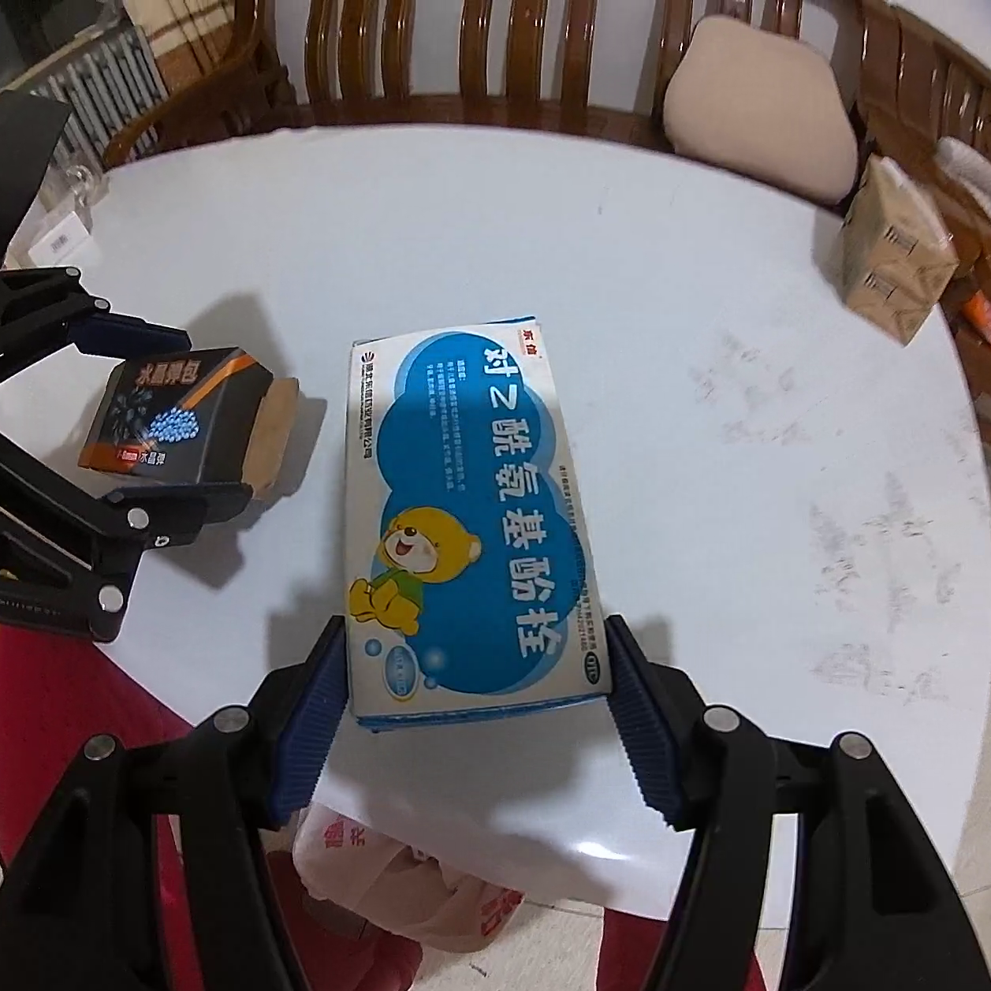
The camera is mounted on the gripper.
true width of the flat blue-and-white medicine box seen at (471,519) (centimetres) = 5.8
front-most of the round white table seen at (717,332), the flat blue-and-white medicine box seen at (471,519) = flat blue-and-white medicine box
